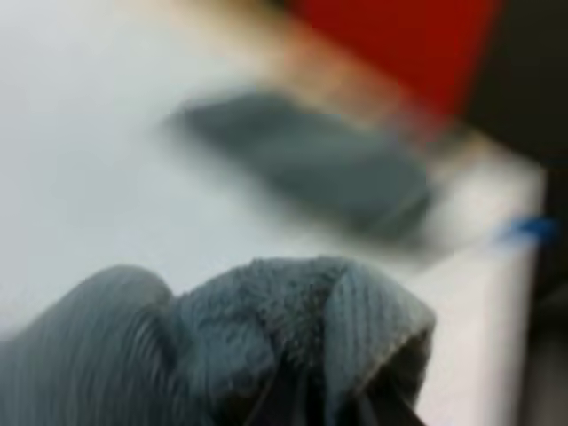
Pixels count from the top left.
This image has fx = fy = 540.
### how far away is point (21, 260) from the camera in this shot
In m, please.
~0.349m.

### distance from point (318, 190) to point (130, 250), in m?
~0.163m.

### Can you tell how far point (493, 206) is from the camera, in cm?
~54.6cm.

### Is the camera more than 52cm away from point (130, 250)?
Nope.

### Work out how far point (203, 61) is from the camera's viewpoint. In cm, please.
~46.3cm.

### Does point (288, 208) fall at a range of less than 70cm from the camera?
Yep.

